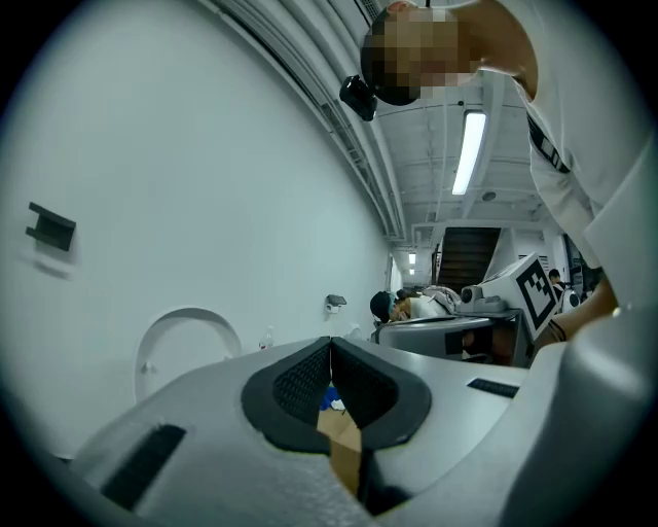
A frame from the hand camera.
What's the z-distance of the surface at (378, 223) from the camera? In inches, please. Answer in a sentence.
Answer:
Looking through the camera, the surface at (378, 223) is about 114.6 in away.
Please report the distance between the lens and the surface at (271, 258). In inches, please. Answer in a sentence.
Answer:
The distance from the camera to the surface at (271, 258) is 34.3 in.
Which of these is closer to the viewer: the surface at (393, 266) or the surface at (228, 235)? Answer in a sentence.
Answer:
Measured from the camera, the closer of the surface at (393, 266) and the surface at (228, 235) is the surface at (228, 235).
